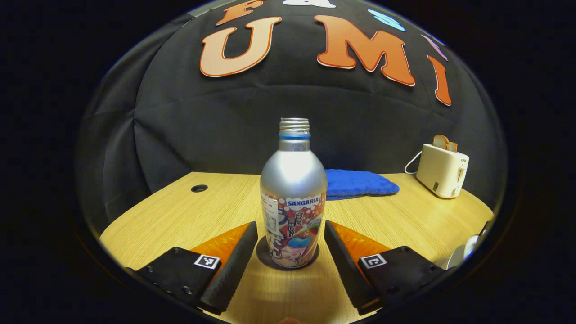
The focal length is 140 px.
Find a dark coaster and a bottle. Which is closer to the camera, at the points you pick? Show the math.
Dark coaster: pixel (263, 253), depth ≈ 15.1 cm
Bottle: pixel (293, 178), depth ≈ 10.1 cm
Comparison: 10.1 < 15.1
Closer to the camera: bottle
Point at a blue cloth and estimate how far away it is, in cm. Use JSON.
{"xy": [351, 183], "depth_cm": 32.4}
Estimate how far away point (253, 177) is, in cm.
44.1
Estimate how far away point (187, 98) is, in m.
0.34
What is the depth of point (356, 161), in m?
0.43
